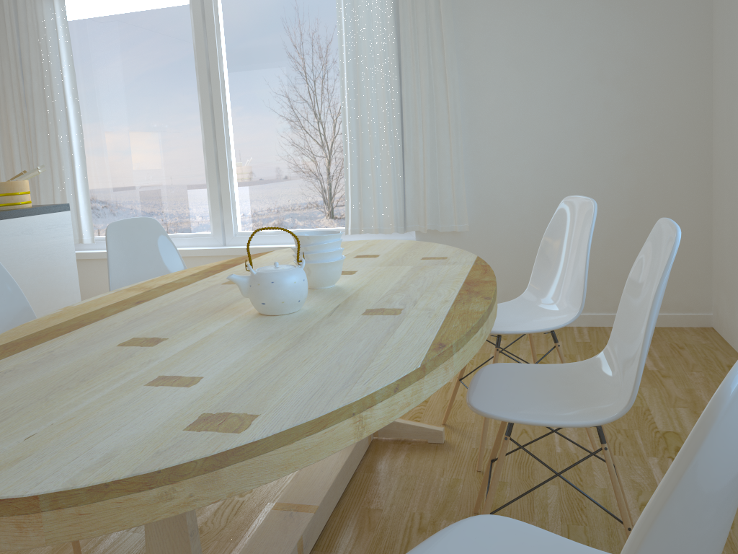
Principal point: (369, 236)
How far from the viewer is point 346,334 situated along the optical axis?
133 centimetres

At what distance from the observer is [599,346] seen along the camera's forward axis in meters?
3.45

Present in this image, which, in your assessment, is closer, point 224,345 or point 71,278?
point 224,345

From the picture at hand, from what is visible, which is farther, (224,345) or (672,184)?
(672,184)

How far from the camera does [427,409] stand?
2749 mm

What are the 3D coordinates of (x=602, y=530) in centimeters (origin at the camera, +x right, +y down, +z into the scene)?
(66, 83, 181)

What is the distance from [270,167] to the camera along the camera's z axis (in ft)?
14.2

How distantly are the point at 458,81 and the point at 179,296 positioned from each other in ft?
8.31

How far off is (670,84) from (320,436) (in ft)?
11.0

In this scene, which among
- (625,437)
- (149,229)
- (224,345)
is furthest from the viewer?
(149,229)

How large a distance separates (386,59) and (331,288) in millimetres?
2375

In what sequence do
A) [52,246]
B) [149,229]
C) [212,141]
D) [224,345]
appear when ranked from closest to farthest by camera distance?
[224,345]
[149,229]
[52,246]
[212,141]

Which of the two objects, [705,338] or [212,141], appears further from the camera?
[212,141]

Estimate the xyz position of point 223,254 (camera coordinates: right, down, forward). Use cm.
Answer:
(-99, 12, 434)

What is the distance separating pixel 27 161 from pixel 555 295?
154 inches

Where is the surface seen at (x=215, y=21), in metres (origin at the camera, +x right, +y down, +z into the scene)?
(-1.03, -1.43, 4.25)

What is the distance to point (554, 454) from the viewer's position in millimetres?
2272

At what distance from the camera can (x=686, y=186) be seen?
11.8 feet

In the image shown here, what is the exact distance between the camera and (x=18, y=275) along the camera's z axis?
3081mm

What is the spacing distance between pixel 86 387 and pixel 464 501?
1326mm

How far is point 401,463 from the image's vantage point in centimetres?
228

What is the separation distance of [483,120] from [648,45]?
989 mm

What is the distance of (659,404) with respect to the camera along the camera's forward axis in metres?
2.65
